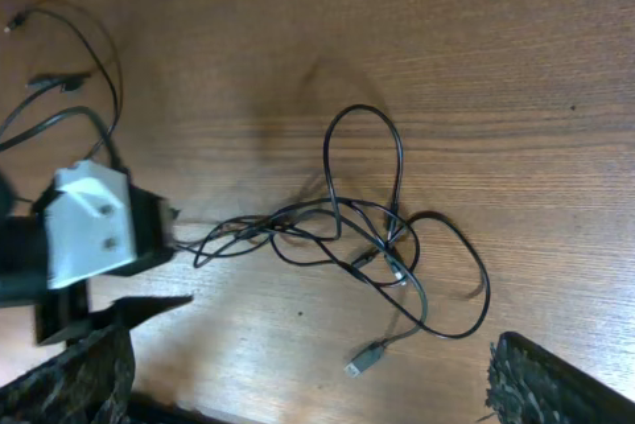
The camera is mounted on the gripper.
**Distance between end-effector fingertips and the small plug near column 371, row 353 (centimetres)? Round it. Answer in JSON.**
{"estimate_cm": 31}

